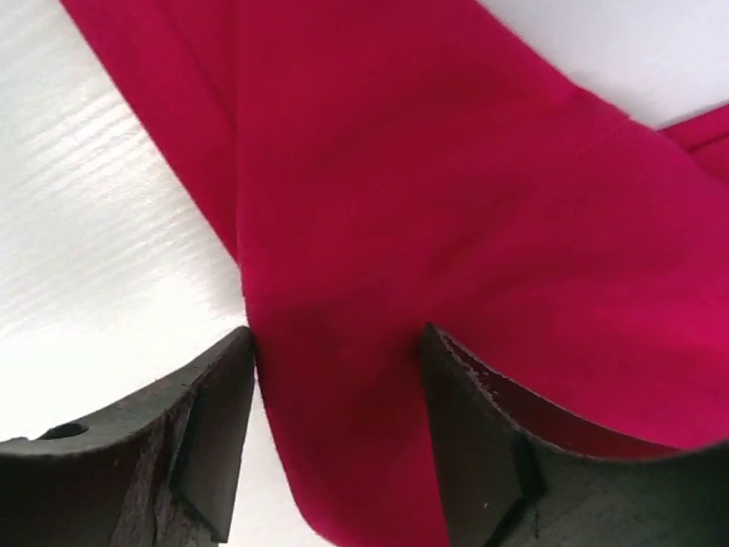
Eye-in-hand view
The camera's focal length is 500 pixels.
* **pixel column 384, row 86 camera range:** 5 inches
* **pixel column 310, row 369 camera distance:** 6 inches
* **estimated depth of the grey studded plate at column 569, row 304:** not in frame
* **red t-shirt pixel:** column 452, row 217
